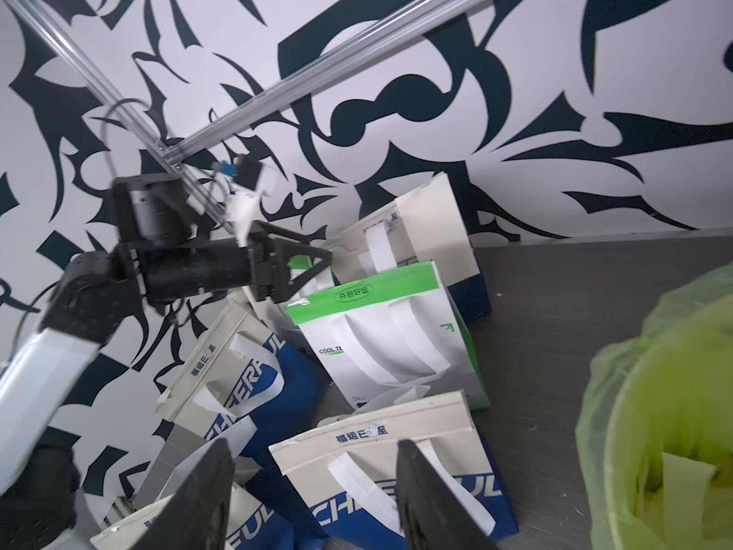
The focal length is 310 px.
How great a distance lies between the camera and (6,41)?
51.4cm

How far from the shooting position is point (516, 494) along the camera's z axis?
0.420 metres

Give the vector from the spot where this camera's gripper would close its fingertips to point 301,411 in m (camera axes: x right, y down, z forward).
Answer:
(-0.110, 0.183, 0.457)

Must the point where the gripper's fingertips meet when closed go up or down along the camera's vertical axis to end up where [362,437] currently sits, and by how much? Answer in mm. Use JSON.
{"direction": "down", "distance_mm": 93}

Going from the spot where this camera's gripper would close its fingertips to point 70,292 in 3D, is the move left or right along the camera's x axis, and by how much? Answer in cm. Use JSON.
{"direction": "left", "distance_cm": 26.1}

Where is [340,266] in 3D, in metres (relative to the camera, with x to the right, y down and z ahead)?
(-0.040, -0.011, 0.426)

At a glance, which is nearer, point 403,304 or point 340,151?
point 403,304

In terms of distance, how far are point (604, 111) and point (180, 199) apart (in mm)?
540

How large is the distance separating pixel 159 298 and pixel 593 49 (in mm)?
568

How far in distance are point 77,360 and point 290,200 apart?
589 millimetres

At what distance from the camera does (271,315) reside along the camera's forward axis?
57.8 centimetres

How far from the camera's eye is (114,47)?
0.570m

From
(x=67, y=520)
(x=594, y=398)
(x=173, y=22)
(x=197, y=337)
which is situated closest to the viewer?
(x=594, y=398)

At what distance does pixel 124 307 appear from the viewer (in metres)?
0.273

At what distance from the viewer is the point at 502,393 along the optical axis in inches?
19.49

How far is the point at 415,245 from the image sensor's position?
1.449 ft

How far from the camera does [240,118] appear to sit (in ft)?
1.958

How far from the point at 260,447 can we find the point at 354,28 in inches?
24.61

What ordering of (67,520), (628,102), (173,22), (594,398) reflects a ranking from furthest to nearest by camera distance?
(173,22), (628,102), (67,520), (594,398)

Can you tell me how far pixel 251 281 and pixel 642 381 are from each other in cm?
32.6

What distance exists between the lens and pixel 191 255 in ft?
1.023

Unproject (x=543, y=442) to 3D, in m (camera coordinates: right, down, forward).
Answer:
(0.226, 0.205, 0.442)

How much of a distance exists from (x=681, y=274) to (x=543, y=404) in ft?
0.845

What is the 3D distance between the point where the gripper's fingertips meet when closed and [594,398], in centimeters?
18.1

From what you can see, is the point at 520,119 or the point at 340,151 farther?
the point at 340,151

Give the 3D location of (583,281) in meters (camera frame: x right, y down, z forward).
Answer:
(0.339, 0.010, 0.548)

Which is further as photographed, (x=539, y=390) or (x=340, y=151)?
(x=340, y=151)
